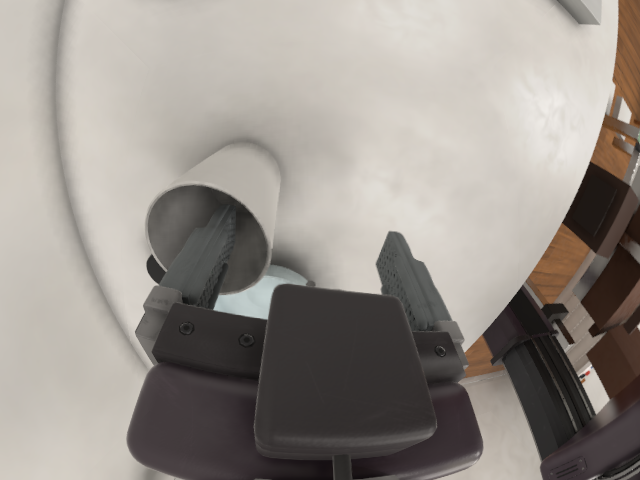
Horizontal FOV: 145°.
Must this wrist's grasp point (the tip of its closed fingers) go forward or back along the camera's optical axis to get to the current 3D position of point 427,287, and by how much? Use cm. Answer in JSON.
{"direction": "back", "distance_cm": 4.4}

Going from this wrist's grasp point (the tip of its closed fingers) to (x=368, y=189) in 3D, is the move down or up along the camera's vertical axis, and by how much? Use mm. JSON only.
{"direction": "up", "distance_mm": 44}

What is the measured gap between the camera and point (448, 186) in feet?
0.74

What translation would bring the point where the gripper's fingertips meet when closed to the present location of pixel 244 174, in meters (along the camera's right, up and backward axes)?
(-0.036, 0.035, 0.024)

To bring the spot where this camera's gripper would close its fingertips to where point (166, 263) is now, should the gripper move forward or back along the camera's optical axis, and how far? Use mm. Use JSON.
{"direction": "back", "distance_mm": 21}

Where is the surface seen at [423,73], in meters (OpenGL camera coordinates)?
(0.085, 0.137, -0.166)

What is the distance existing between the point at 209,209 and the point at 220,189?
0.335 ft

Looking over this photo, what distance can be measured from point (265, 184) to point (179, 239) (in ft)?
0.23

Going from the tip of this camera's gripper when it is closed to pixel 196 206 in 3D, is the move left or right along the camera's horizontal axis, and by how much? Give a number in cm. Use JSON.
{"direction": "left", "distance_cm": 9.2}

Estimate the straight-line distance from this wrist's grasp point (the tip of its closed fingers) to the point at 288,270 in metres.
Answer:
0.10

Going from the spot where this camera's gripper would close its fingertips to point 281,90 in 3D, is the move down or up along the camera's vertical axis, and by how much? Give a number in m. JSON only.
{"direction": "up", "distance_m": 0.115}

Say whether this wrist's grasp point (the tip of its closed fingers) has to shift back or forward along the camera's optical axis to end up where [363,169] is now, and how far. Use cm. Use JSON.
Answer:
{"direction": "forward", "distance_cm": 5.7}

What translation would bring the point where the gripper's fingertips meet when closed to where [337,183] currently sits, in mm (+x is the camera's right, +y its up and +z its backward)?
(21, 48, -64)

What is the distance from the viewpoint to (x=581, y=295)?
696 millimetres

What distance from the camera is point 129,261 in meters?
0.26

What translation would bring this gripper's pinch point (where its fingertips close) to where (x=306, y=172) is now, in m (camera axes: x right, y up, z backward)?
(-0.006, 0.057, -0.057)

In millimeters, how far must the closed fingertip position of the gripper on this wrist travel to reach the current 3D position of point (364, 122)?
109

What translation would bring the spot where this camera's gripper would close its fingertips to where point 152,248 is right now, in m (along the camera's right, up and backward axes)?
(-0.093, -0.007, 0.031)

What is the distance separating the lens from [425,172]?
0.712 feet

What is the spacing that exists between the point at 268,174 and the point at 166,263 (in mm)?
90
